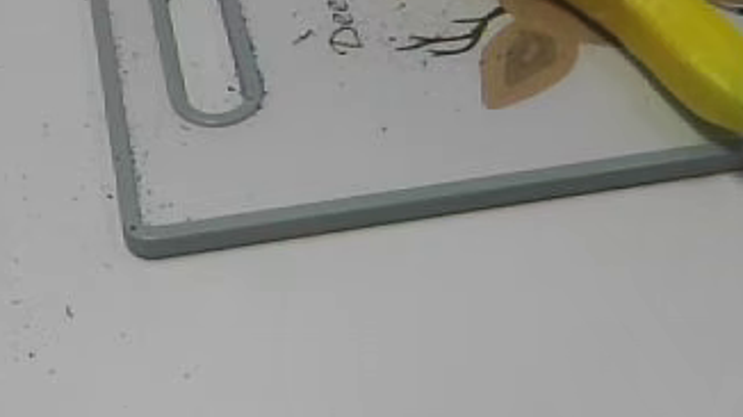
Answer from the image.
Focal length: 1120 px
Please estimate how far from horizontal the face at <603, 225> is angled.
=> 0°
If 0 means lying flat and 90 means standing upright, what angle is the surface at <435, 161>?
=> 1°
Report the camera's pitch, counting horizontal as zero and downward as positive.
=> 49°
